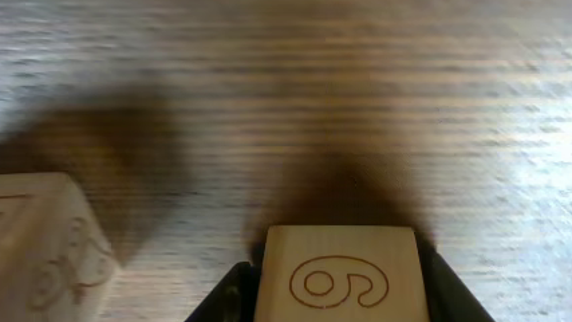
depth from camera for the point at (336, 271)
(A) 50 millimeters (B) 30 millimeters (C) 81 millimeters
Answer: C
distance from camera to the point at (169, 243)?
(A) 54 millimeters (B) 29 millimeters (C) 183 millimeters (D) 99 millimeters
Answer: D
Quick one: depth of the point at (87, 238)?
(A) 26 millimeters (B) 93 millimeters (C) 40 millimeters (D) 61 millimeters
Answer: B
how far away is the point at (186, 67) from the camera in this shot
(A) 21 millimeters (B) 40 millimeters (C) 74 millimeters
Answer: C
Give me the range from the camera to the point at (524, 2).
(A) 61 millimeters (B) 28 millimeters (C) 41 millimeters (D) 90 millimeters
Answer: A
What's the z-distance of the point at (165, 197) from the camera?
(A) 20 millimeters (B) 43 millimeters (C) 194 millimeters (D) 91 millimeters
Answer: D
